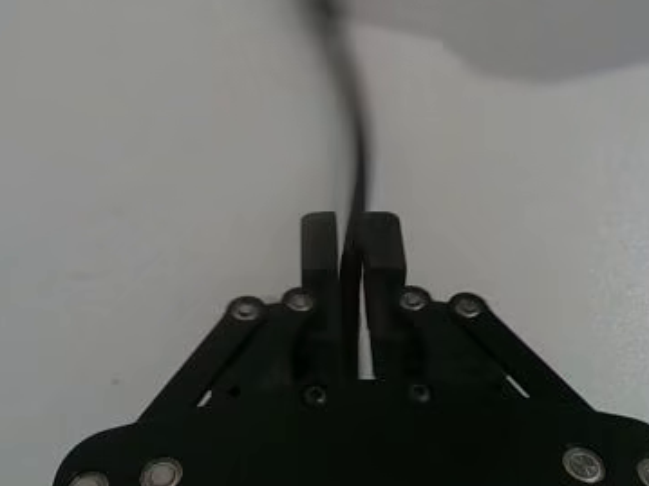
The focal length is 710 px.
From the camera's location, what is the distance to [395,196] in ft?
0.697

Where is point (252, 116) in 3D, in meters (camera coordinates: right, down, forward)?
(-0.023, -0.041, 0.229)

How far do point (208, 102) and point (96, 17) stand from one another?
6.0cm

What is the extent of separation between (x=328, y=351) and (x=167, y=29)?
147mm

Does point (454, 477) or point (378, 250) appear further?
point (378, 250)

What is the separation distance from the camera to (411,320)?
0.155 metres

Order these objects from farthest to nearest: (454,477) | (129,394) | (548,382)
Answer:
(129,394) > (548,382) > (454,477)

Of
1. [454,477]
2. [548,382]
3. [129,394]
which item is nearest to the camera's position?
[454,477]

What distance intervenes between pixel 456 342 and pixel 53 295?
129mm

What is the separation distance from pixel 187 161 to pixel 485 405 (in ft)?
0.453

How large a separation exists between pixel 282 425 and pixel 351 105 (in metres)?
0.132

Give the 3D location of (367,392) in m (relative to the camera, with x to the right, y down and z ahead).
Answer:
(0.007, 0.025, 0.123)

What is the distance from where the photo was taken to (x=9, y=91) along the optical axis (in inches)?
9.66

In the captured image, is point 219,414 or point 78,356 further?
point 78,356

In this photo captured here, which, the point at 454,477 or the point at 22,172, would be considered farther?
the point at 22,172

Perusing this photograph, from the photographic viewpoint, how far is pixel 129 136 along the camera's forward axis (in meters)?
0.233

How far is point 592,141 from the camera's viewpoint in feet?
0.684

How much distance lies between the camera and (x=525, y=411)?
0.119m

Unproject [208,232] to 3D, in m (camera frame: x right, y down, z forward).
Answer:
(-0.035, -0.004, 0.217)

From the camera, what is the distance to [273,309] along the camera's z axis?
156mm

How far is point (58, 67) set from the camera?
9.71 inches

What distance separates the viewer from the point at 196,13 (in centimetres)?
24.8

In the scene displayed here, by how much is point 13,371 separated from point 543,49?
0.618ft
